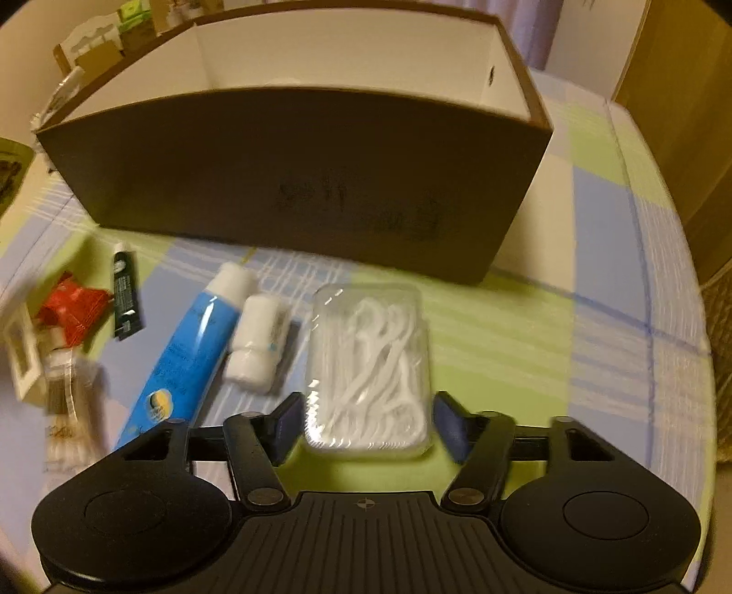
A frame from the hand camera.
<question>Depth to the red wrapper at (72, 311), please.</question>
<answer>17.3 centimetres</answer>
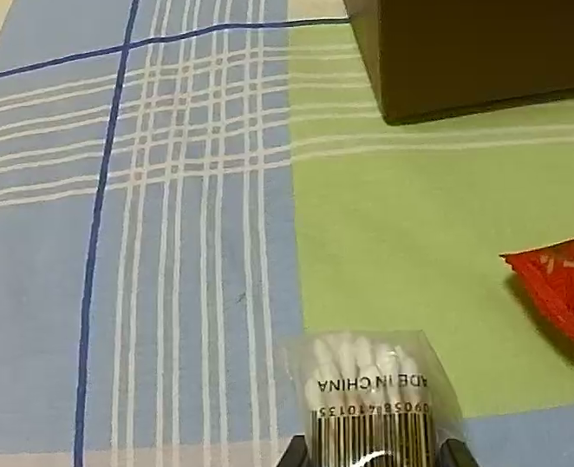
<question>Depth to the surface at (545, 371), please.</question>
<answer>17.4 centimetres</answer>
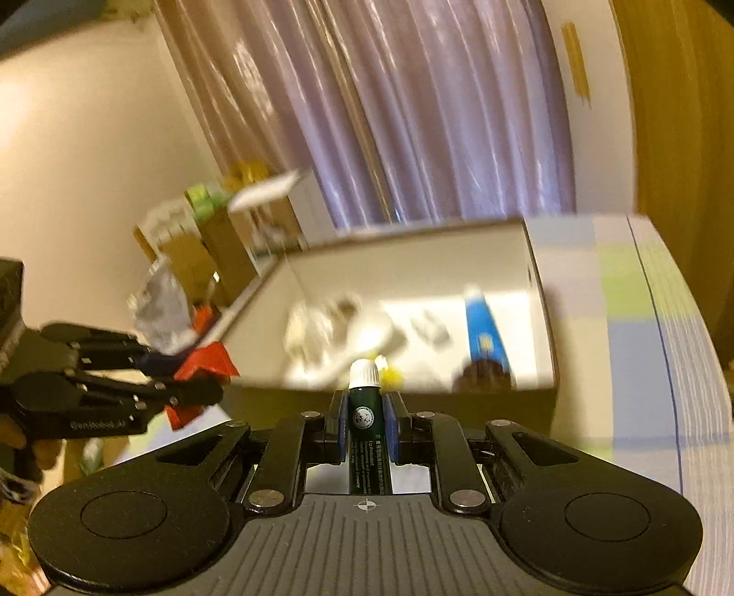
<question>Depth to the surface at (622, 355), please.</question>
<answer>31.2 centimetres</answer>
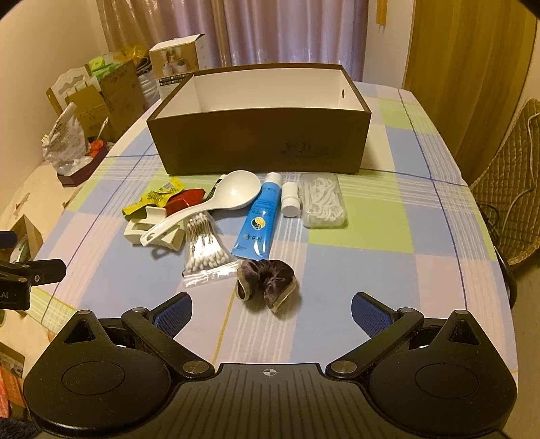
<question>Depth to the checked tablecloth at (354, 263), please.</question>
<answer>30.4 centimetres</answer>
